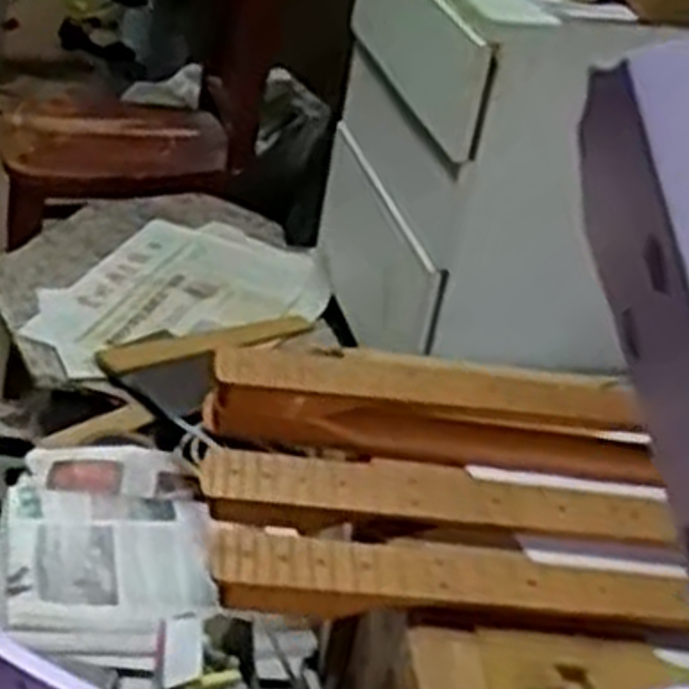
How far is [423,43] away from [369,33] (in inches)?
3.43

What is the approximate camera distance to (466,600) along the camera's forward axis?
86.5cm

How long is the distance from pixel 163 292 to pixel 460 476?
0.794 m

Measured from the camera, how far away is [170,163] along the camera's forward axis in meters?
2.067

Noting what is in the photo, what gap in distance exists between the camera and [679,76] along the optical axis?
203 mm

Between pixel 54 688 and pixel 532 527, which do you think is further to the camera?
pixel 532 527

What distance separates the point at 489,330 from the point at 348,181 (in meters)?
0.370

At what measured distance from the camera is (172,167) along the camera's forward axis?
205.2 centimetres

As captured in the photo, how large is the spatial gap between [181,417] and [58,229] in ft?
1.747

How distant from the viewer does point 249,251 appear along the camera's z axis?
1.772 metres

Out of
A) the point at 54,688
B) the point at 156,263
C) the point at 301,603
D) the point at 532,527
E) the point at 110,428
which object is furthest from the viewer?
the point at 156,263

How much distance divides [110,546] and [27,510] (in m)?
0.086

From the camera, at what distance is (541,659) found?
2.781 feet

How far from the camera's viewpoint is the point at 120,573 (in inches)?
43.98

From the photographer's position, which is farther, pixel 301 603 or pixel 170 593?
pixel 170 593

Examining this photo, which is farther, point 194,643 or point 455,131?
point 455,131

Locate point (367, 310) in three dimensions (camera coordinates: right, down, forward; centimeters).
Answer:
(2.8, -4.4, 163.6)

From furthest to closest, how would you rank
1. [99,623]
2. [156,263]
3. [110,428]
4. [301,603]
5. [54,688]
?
1. [156,263]
2. [110,428]
3. [99,623]
4. [301,603]
5. [54,688]

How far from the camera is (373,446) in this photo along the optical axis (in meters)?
0.996

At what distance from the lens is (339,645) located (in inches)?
42.20

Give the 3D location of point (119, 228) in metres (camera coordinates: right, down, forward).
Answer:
(-0.329, -0.169, 1.807)

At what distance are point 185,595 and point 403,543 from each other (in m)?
0.280

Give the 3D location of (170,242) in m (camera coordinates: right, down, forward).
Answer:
(-0.248, -0.145, 1.777)
